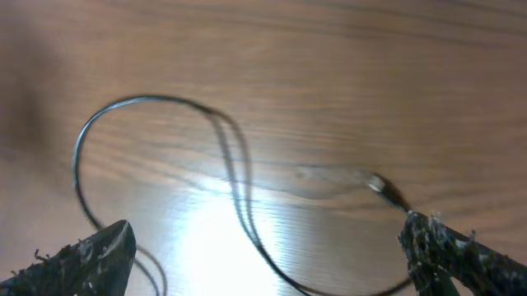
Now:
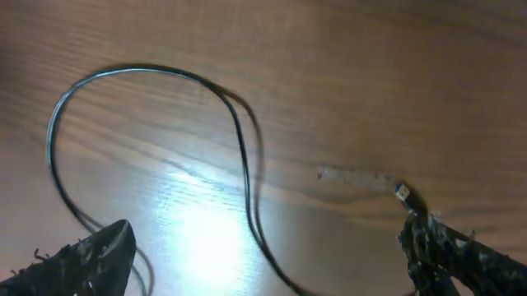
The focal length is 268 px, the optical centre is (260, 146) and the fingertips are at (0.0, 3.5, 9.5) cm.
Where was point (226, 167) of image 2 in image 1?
[219, 175]
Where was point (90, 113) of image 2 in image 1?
[105, 140]
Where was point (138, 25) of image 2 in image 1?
[137, 65]
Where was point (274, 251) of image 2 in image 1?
[269, 248]
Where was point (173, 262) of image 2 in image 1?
[181, 267]
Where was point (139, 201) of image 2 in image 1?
[149, 212]
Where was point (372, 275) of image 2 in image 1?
[362, 265]
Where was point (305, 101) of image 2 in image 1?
[279, 112]
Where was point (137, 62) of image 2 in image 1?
[138, 94]
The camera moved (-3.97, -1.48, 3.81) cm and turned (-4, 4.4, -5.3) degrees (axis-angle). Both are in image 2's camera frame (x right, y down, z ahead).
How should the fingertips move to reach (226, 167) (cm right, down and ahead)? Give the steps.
Same point in image 1: (219, 175)
Lens distortion: small
Corrected for the turn = (219, 175) rotated by (4, -4.4, 5.3) degrees = (196, 152)
Parallax in x = 196 - 226 = -30 px
Pixels from centre = 196 - 260 = -64 px
Depth = (focal length * move right - pixels from centre * move ahead) / parallax = (268 * (-3.97) - (-64) * 3.81) / (-30) = (-1063.96 - (-243.84)) / (-30) = -820.12 / (-30) = 27.3 cm
Right of the camera = (x - centre x) * depth / focal length = (226 - 260) * 27.3 / 268 = -3.5 cm
Down from the camera = (y - centre y) * depth / focal length = (167 - 146) * 27.3 / 268 = 2.1 cm
From the fingertips = (right, down, depth) - fingertips = (-3.5, 2.1, 27.3) - (0.0, 3.5, 9.5) = (-3.5, -1.4, 17.8) cm
Between the fingers? no
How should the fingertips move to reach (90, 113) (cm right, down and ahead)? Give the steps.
Same point in image 1: (105, 140)
Lens distortion: small
Corrected for the turn = (105, 140) rotated by (4, -4.4, 5.3) degrees = (77, 104)
Parallax in x = 77 - 90 = -13 px
Pixels from centre = 77 - 260 = -183 px
Depth = (focal length * move right - pixels from centre * move ahead) / parallax = (268 * (-3.97) - (-183) * 3.81) / (-13) = (-1063.96 - (-697.23)) / (-13) = -366.73 / (-13) = 28.2 cm
Right of the camera ~ -18.2 cm
Down from the camera ~ -3.6 cm
From the fingertips = (right, down, depth) - fingertips = (-18.2, -3.6, 28.2) - (0.0, 3.5, 9.5) = (-18.2, -7.1, 18.7) cm
Between the fingers? no
